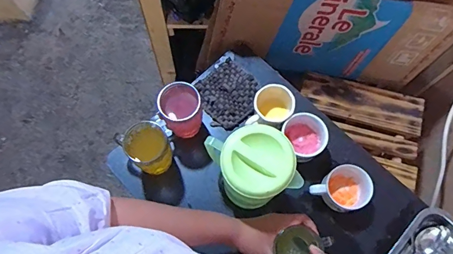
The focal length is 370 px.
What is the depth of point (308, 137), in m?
0.692
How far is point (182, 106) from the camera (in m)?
0.673
